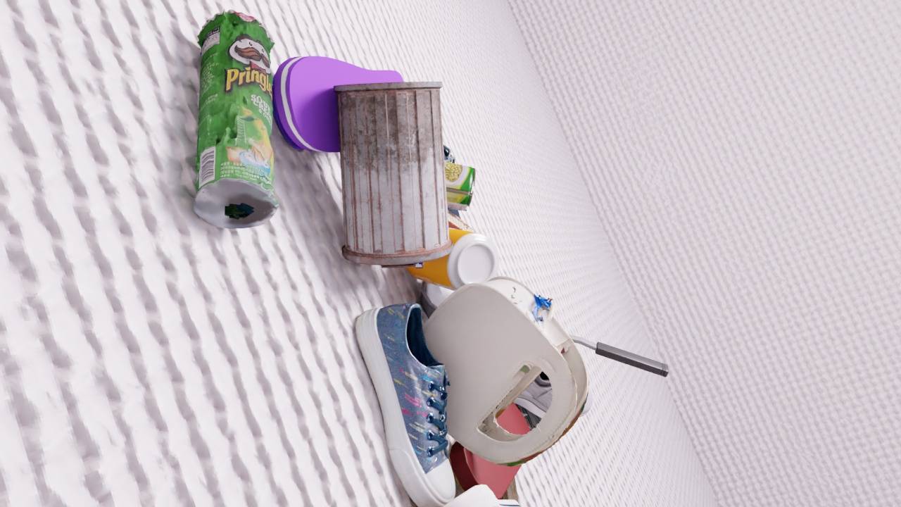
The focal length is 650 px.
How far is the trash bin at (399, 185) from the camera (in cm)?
74.7
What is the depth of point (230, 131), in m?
0.582
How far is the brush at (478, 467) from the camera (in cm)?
84.4
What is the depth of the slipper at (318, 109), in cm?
80.0
